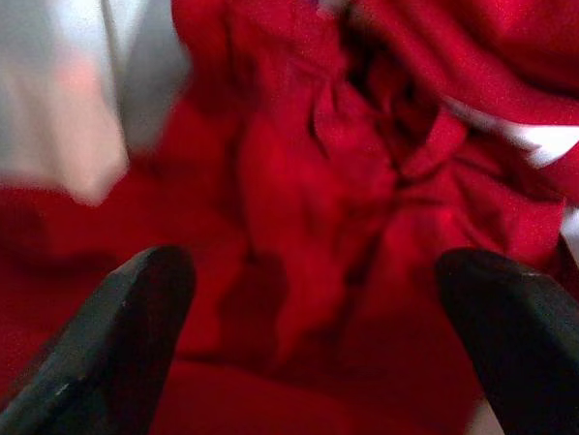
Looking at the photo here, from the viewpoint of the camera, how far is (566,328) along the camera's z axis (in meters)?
0.062

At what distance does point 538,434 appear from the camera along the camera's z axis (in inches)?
2.51

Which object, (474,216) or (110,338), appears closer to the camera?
(110,338)

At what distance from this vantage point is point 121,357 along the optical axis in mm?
61

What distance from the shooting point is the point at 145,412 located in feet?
0.270

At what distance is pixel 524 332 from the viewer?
0.069 meters

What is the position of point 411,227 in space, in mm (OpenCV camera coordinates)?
(47, 4, 152)

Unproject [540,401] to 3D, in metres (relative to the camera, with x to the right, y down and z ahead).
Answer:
(0.041, 0.030, 0.064)

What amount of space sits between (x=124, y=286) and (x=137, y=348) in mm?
11

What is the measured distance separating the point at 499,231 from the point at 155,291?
0.415 ft

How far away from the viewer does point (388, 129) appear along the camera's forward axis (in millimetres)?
159

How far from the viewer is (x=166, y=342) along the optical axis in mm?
95

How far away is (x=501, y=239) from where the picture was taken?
14.9cm

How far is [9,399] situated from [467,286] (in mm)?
87

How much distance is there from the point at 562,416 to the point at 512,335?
1.5 cm

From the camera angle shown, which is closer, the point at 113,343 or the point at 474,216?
the point at 113,343

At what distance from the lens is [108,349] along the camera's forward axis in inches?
2.32

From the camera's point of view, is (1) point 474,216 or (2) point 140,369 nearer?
(2) point 140,369

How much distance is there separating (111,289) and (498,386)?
0.073 meters

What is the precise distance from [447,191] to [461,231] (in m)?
0.016

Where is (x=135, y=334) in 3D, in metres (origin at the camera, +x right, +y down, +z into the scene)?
(-0.026, 0.020, 0.067)
